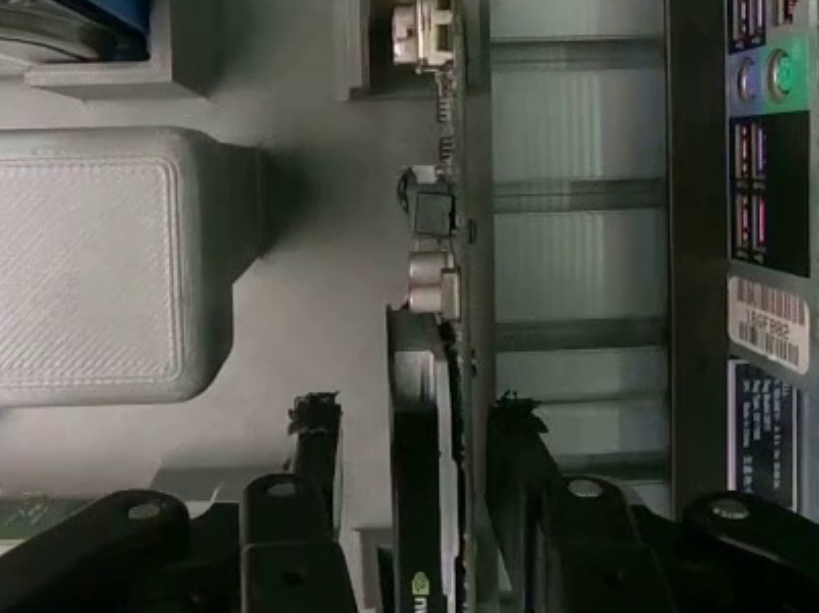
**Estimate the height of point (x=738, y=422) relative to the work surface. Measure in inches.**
0.6 in

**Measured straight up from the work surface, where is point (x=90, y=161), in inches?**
5.6 in

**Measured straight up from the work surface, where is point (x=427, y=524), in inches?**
3.0 in

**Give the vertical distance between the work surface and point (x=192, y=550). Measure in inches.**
5.0 in

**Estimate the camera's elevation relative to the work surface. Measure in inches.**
8.7 in

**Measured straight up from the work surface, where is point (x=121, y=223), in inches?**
5.6 in

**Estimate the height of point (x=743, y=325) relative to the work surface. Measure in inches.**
1.0 in

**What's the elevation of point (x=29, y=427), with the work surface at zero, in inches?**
0.0 in

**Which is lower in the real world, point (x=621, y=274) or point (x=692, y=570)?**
point (x=621, y=274)

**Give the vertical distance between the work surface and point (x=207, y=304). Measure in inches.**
5.5 in

